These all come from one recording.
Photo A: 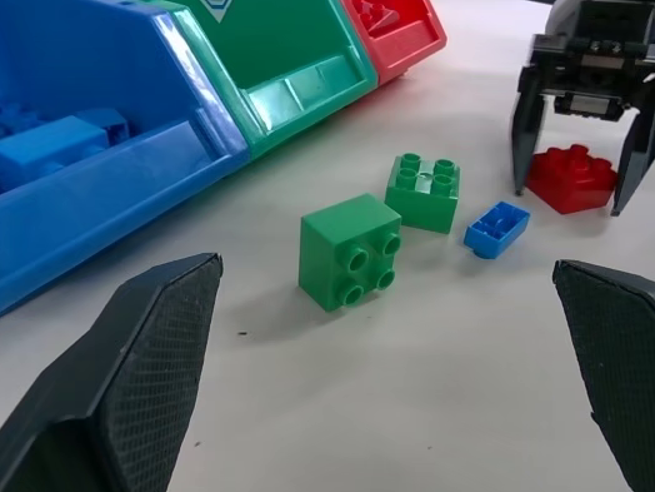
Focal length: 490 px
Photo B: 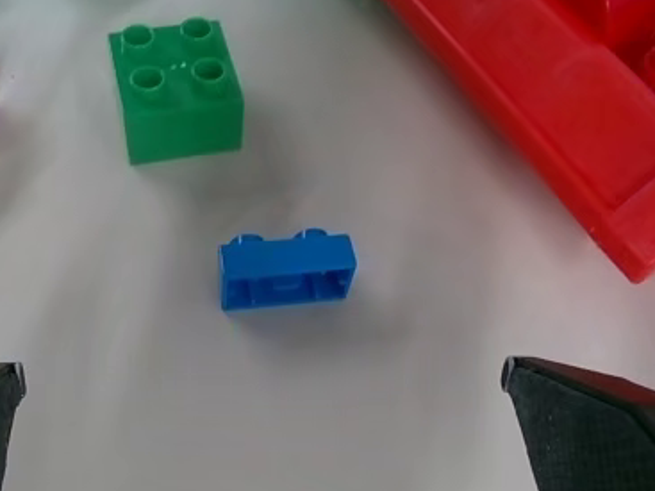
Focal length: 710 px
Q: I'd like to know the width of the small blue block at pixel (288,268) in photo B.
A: 1.8 centimetres
